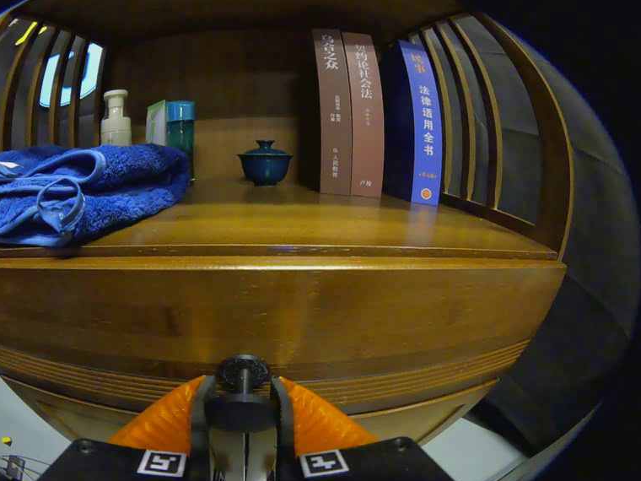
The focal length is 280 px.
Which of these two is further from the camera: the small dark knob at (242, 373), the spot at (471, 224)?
spot at (471, 224)
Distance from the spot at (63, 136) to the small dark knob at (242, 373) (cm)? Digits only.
42.8
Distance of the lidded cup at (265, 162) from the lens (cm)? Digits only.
33.3
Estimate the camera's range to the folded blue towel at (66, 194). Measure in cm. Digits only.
10.0
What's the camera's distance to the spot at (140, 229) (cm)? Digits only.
13.6
